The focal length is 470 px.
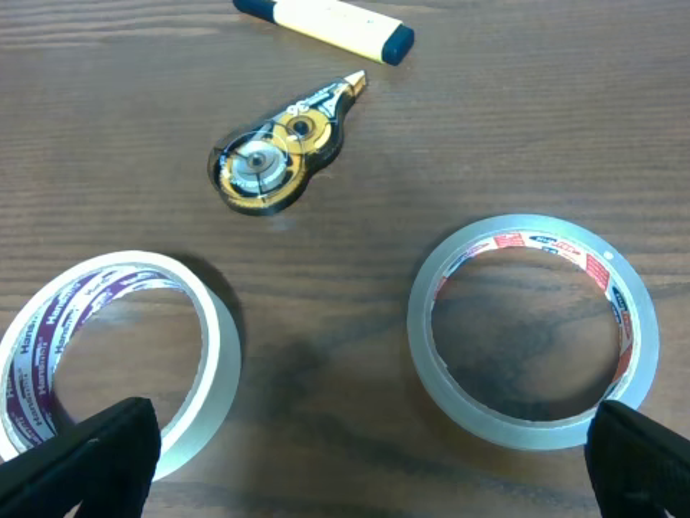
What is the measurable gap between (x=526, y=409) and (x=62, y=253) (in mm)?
223

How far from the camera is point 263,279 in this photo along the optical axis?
212mm

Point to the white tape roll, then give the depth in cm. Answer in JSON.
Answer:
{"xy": [107, 359], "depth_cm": 20.6}

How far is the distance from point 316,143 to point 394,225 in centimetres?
5.7

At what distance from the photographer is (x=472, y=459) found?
16.8 centimetres

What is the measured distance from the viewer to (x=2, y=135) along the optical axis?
27.5 centimetres

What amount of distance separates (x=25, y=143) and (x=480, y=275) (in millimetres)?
259

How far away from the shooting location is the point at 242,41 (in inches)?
11.11

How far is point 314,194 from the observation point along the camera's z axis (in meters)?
0.228

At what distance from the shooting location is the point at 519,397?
17.5cm

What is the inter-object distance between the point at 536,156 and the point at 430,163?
0.051 metres

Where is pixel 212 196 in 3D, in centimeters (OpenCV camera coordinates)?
(-6.6, -3.1, 23.6)

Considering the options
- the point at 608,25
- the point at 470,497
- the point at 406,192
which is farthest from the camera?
the point at 608,25

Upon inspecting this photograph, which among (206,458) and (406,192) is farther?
(406,192)

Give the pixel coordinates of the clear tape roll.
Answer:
(529, 338)

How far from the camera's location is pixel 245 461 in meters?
0.180

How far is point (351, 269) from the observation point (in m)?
0.208

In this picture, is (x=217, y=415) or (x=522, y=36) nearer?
(x=217, y=415)

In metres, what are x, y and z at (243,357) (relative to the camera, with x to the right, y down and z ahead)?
(-0.042, 0.041, 0.198)
